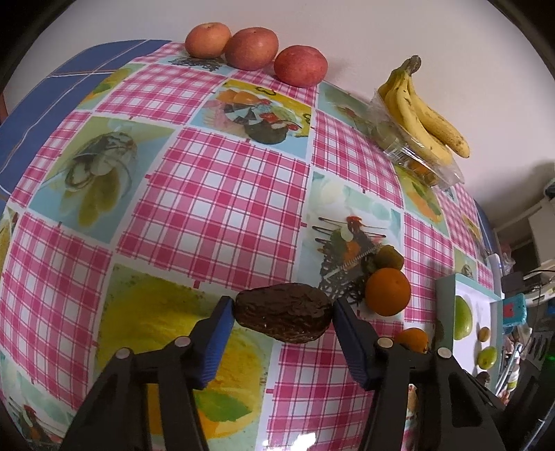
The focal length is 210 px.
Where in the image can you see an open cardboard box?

open cardboard box not visible

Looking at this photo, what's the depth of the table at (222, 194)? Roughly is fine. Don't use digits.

fifteen centimetres

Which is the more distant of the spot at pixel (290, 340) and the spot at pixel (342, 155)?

the spot at pixel (342, 155)

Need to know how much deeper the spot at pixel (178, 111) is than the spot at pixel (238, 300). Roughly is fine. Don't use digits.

five centimetres

